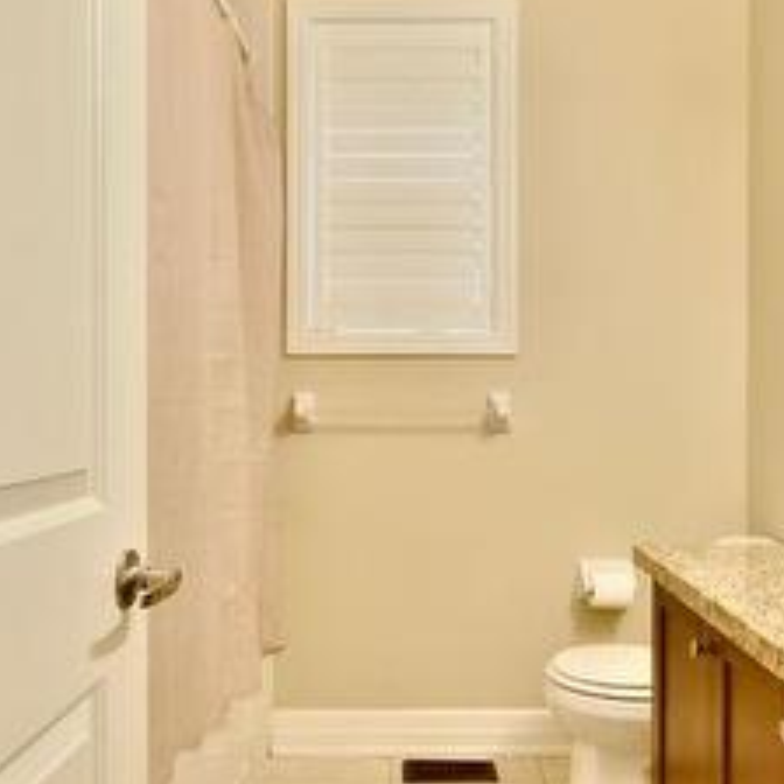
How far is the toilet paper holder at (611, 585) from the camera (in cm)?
238.5
